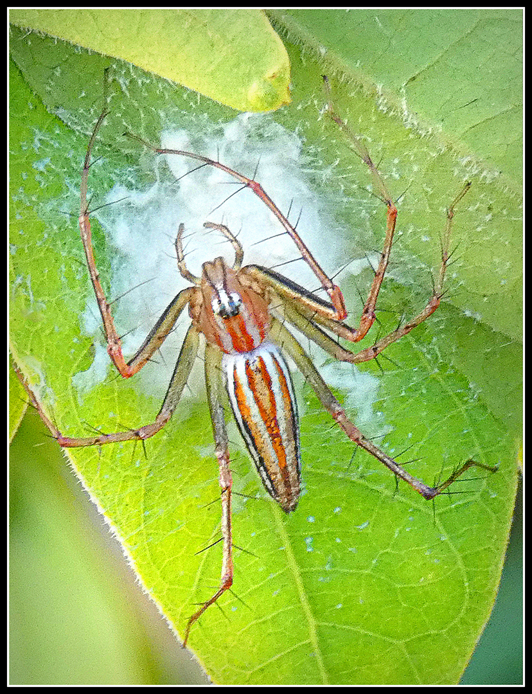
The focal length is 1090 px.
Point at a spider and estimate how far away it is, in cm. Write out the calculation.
Location: (259, 349)
Opposite edges: (184, 644), (325, 78)
Size in pixels = √((325 - 184)² + (644 - 78)²) = 583 px
Real size ≈ 2.0 cm
Distance from the camera = focal length · real size / size in pixels = 1090 · 2.0 / 583 = 3.7 cm
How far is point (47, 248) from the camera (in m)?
0.036
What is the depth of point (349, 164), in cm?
3.6
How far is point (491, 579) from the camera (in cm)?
3.7
